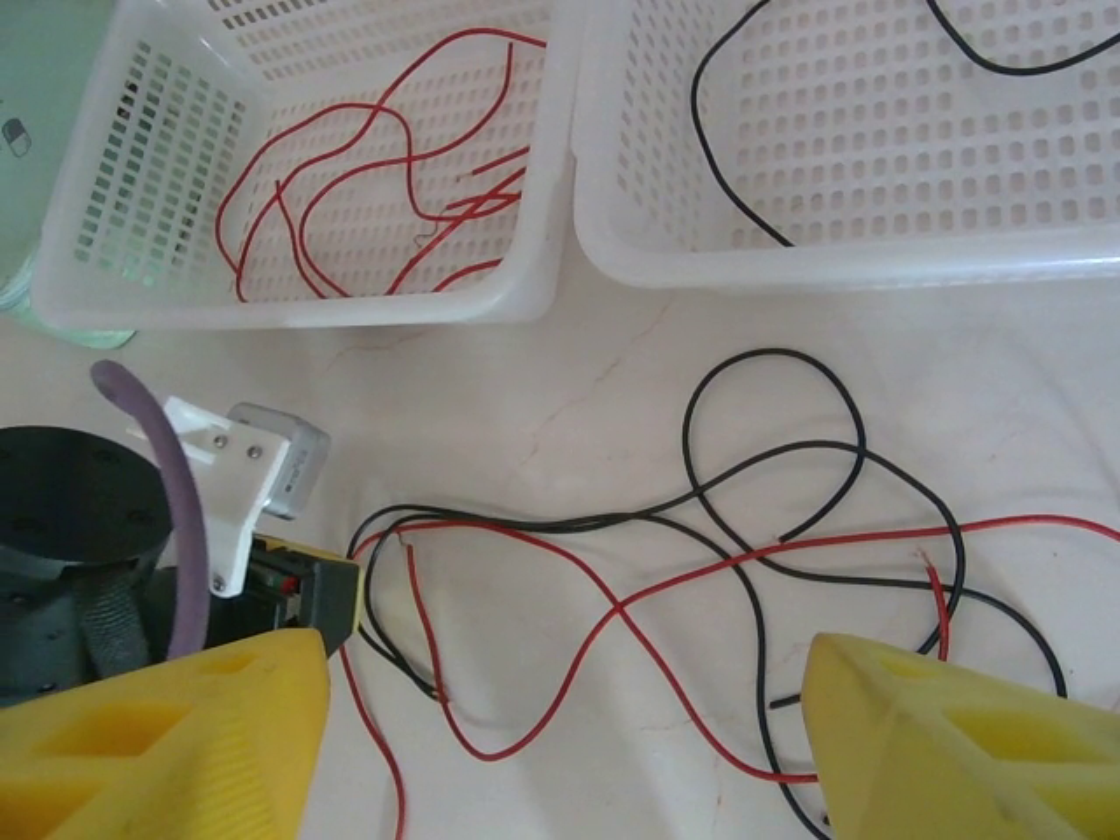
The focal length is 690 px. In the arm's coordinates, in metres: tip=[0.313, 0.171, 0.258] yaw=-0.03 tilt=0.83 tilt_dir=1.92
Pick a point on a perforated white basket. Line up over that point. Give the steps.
Perforated white basket: pixel (912, 167)
Spot straight below the gripper: (762, 637)
Gap right in the picture ≈ 0.089 m
Gap up in the picture ≈ 0.217 m
Picture right, in the arm's axes = (cos(yaw), sin(yaw)) = (cos(-0.03), sin(-0.03)) = (1.000, -0.030)
Picture up, in the arm's axes = (-sin(yaw), cos(yaw)) = (0.030, 1.000)
Move = gap right × picture right + gap up × picture up = 0.089 × (1.000, -0.030) + 0.217 × (0.030, 1.000) = (0.096, 0.214) m
Target = tip + move = (0.313, 0.171) + (0.096, 0.214) = (0.409, 0.385) m
Distance to move = √(0.096² + 0.214²) = 0.235 m
Lined up before the move (within 0.02 m)? 0.235 ≥ 0.02, so no
